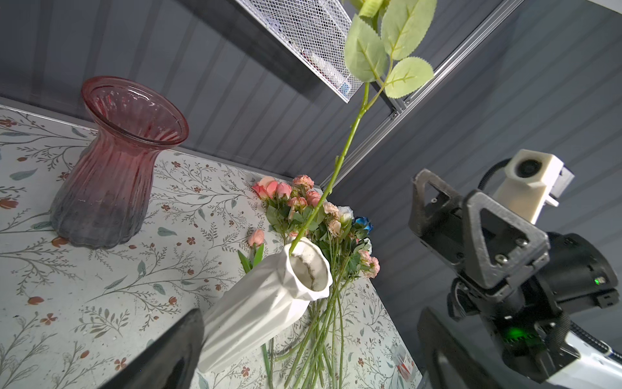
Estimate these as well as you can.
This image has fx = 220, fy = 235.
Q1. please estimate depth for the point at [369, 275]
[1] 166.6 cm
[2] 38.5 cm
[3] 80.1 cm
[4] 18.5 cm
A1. 3

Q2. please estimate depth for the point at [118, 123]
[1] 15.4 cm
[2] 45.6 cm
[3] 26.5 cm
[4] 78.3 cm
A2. 3

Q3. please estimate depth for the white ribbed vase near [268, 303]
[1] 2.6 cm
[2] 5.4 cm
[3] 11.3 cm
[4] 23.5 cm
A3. 4

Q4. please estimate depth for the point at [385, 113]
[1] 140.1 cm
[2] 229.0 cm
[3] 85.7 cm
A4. 3

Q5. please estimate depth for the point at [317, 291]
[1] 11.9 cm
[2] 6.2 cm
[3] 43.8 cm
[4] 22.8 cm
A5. 4

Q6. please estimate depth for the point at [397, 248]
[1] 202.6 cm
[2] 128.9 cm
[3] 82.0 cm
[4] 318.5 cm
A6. 3

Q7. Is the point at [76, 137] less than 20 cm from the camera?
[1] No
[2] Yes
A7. 1

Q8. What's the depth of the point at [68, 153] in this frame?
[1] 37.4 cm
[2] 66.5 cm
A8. 1

